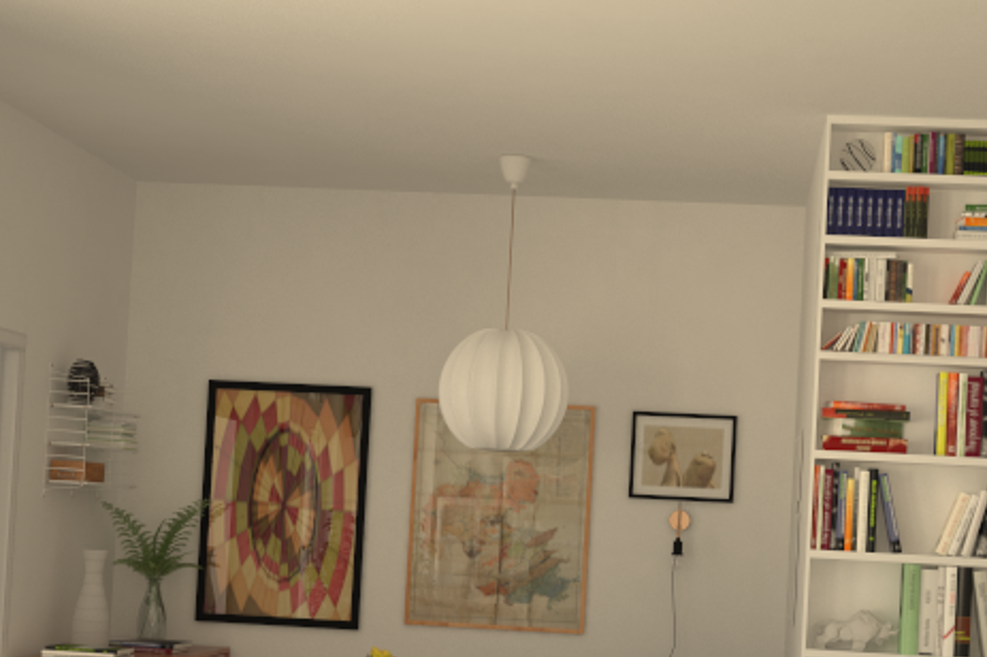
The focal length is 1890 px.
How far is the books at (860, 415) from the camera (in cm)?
688.4
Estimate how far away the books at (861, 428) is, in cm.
687.0
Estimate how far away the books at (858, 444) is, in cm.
685.9
